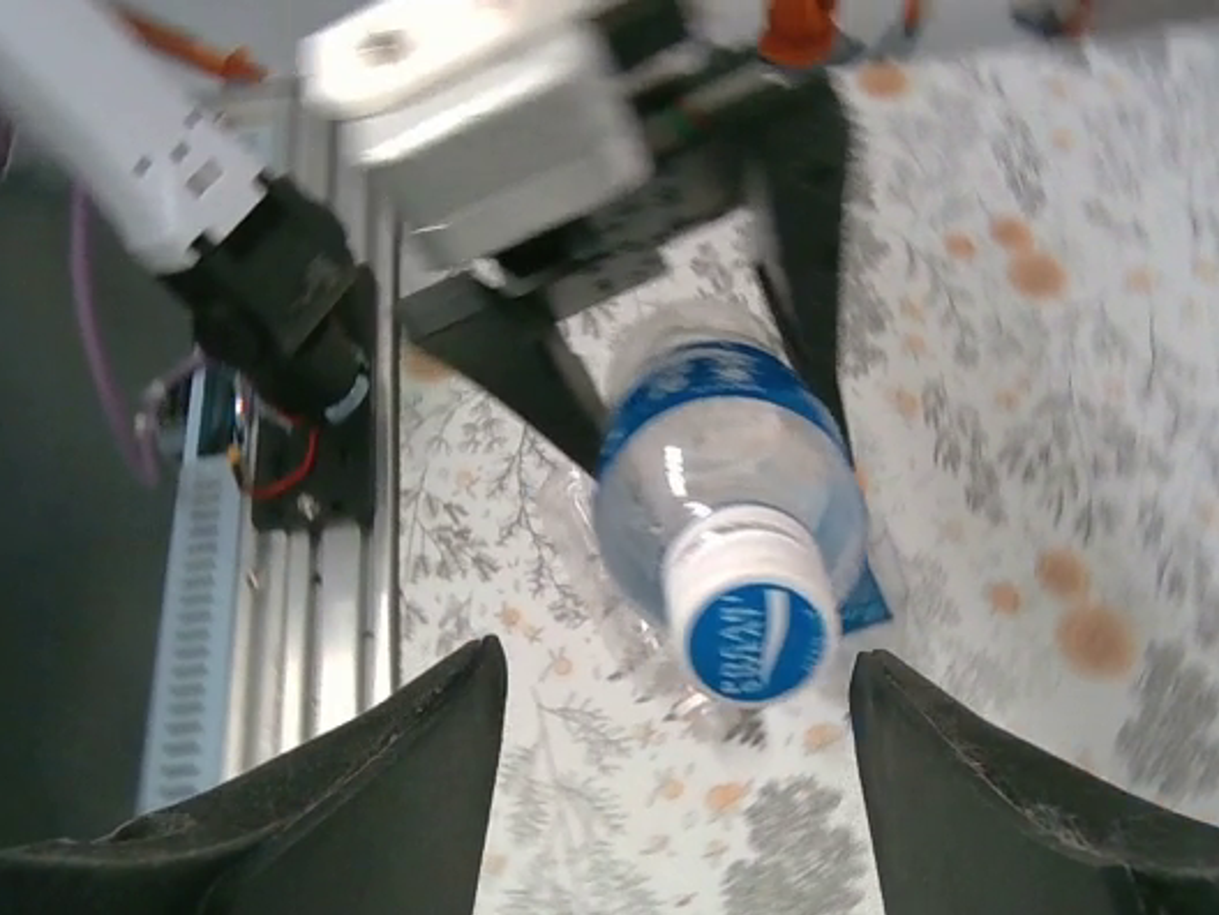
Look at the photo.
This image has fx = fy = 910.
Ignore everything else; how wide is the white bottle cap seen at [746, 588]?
It's about 2.9 cm across.
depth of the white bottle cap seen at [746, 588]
About 15.4 cm.
